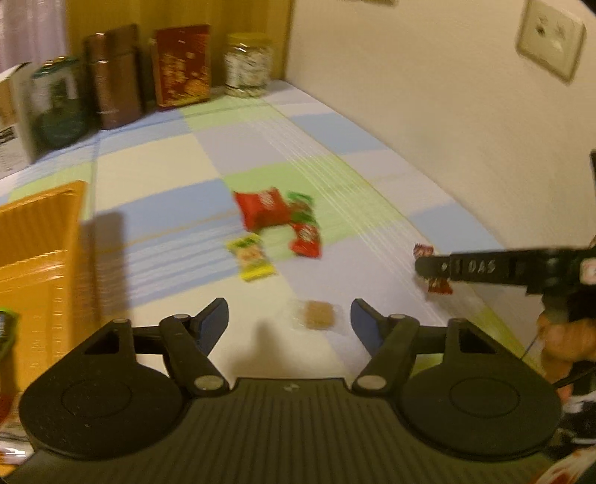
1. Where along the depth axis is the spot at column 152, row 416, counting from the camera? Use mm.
The camera is 45 mm from the spot at column 152, row 416.
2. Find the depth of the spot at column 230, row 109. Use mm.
Close to 490 mm.
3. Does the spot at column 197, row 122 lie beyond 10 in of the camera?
Yes.
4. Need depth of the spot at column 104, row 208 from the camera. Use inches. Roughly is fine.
Roughly 11 in.
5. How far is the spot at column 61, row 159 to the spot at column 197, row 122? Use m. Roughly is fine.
About 0.26 m.
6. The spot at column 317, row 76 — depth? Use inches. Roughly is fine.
I'd estimate 21 in.
